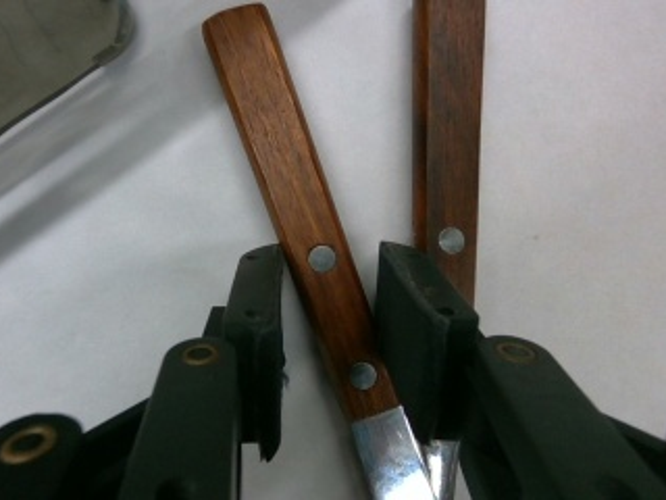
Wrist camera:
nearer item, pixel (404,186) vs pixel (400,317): pixel (400,317)
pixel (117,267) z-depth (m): 0.106
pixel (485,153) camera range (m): 0.117
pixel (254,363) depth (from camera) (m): 0.066
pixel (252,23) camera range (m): 0.089
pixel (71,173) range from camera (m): 0.105
